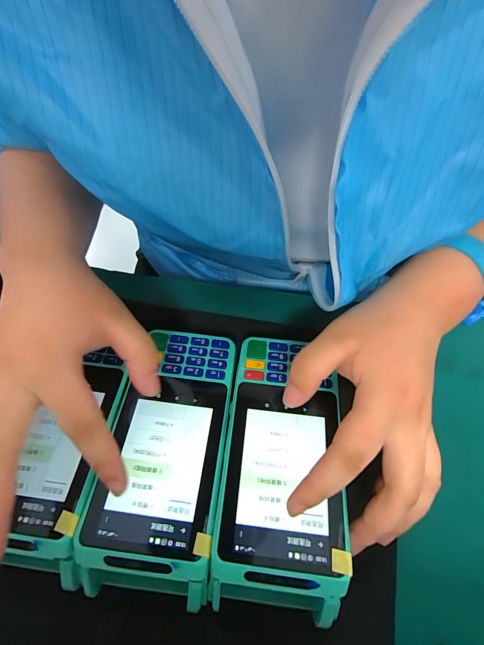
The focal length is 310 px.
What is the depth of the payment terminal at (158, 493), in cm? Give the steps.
Edges: (171, 331), (140, 590)
True size ≈ 17.7 cm
Size in pixels = √((171 - 140)² + (590 - 331)²) = 261 px
Depth = focal length · true size / size in pixels = 310 · 17.7 / 261 = 21.0 cm
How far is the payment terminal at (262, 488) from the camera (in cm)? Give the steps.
Edges: (302, 342), (265, 604)
True size ≈ 17.4 cm
Size in pixels = √((302 - 265)² + (604 - 342)²) = 265 px
Depth = focal length · true size / size in pixels = 310 · 17.4 / 265 = 20.4 cm
